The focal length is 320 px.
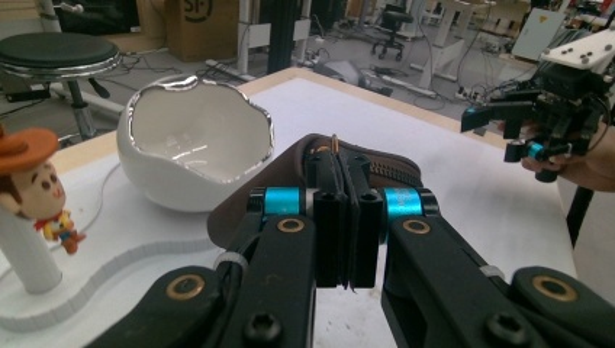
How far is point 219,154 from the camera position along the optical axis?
0.34 meters

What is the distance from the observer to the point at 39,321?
0.682 feet

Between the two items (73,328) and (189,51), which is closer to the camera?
(73,328)

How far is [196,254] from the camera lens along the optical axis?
27.8 centimetres

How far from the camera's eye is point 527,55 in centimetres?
424.2

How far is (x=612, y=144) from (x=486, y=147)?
21.1cm

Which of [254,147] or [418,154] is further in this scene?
[418,154]

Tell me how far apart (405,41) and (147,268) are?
4139mm

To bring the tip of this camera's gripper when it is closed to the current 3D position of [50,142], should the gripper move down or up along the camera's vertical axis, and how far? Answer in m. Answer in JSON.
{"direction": "up", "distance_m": 0.023}

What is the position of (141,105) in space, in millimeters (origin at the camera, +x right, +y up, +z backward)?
(-139, 58, -262)

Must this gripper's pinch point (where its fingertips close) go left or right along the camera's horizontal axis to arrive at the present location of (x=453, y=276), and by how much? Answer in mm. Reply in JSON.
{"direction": "right", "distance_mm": 17}

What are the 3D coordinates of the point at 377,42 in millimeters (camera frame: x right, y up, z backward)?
(801, 1504, -3589)

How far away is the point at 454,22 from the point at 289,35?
2080 mm

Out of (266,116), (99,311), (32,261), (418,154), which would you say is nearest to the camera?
(32,261)

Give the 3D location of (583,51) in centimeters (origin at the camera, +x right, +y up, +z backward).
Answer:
(27.5, 12.2, -31.2)

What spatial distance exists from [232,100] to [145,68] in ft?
7.40

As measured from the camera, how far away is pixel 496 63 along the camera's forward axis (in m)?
3.92

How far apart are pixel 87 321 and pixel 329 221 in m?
0.23

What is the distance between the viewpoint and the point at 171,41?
2419 millimetres

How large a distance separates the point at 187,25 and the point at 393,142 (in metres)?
2.29

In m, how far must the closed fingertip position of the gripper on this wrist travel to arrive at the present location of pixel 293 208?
0.03

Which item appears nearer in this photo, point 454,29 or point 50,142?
point 50,142

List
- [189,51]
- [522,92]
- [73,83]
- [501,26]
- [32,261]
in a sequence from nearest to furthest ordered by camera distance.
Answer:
[32,261], [522,92], [73,83], [189,51], [501,26]

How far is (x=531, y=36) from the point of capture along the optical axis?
4147 mm

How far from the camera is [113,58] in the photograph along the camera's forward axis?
959 mm

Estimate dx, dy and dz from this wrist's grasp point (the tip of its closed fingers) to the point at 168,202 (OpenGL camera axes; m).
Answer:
(-0.126, -0.016, -0.150)

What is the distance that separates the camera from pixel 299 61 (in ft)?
8.89
